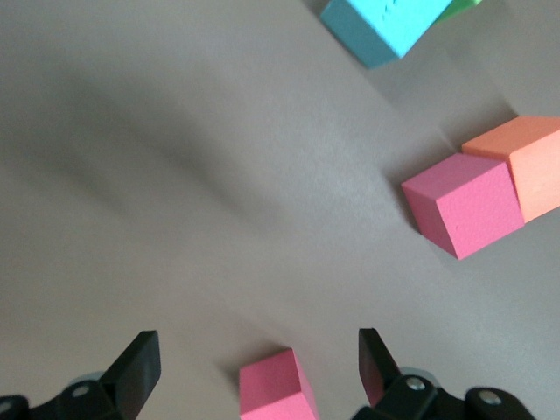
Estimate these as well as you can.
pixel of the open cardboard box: No open cardboard box visible.
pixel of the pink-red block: [276, 390]
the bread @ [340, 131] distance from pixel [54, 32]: Not found.
